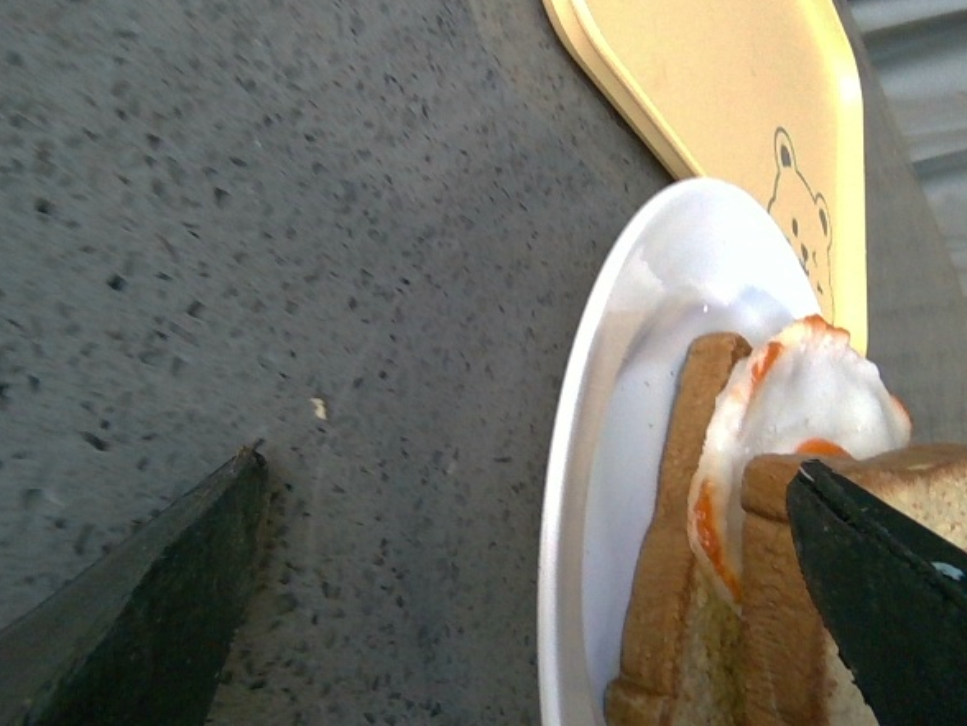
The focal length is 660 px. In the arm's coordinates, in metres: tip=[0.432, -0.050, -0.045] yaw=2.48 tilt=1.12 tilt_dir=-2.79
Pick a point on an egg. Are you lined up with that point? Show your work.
Egg: at (808, 414)
Going straight down, the gripper lands at: (383, 491)
Offset right in the picture ≈ 0.120 m
Offset up in the picture ≈ 0.031 m
Picture right, in the arm's axes = (cos(yaw), sin(yaw)) = (cos(2.48), sin(2.48)) = (-0.789, 0.614)
Picture up, in the arm's axes = (-sin(yaw), cos(yaw)) = (-0.614, -0.789)
Move = offset right × picture right + offset up × picture up = 0.120 × (-0.789, 0.614) + 0.031 × (-0.614, -0.789) = (-0.114, 0.049) m
Target = tip + move = (0.432, -0.050) + (-0.114, 0.049) = (0.318, -0.001) m
Length of the move = √((-0.114)² + 0.049²) = 0.124 m
Lined up (within 0.02 m)? 0.124 ≥ 0.02, so no
